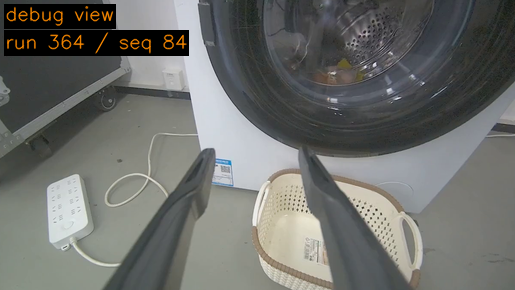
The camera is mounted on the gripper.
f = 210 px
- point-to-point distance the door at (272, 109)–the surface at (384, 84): 0.221m.
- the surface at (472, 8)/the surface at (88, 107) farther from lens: The surface at (88, 107).
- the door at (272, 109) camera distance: 0.405m.
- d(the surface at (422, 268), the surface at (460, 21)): 0.533m.
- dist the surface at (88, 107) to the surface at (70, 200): 0.684m.
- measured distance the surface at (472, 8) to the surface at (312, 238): 0.543m.
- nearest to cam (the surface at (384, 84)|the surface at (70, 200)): The surface at (384, 84).
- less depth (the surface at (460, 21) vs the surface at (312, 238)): The surface at (460, 21).
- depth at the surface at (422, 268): 0.486m.
